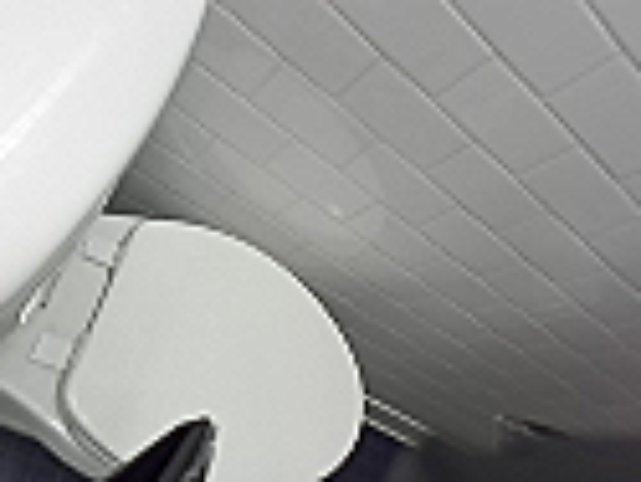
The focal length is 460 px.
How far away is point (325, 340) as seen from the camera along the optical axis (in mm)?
750

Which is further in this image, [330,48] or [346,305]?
[346,305]

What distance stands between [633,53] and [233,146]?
17.38 inches

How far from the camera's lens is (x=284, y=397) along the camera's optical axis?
65.8cm

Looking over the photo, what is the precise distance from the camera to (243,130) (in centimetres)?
60.1

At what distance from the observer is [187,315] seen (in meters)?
0.608

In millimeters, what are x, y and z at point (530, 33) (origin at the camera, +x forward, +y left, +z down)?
(448, -193, -192)

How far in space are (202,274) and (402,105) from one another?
1.150 feet

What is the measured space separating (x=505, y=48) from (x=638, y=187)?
24.1cm

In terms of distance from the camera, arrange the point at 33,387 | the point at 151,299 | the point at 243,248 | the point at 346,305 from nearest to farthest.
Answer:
1. the point at 33,387
2. the point at 151,299
3. the point at 243,248
4. the point at 346,305

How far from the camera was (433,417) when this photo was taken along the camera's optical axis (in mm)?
1319

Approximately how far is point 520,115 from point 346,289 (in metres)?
0.445

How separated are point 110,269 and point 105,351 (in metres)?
0.113

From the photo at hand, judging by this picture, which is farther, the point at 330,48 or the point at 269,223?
the point at 269,223

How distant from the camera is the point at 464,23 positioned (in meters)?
0.451

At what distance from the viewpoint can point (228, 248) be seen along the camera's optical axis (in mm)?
695

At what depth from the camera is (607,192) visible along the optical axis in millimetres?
571

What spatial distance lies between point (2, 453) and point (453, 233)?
0.884 meters

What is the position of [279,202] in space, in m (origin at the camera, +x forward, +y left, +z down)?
(0.699, 0.064, -0.058)

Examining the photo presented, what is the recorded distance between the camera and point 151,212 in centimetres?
78.5

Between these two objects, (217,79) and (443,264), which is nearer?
(217,79)

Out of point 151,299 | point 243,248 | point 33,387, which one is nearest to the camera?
point 33,387

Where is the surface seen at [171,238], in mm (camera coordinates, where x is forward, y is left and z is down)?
(642, 214, -4)
